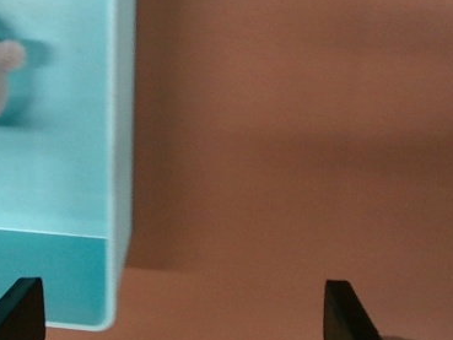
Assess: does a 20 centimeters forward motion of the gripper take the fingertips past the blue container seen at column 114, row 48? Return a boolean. true
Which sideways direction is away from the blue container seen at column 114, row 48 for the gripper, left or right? right
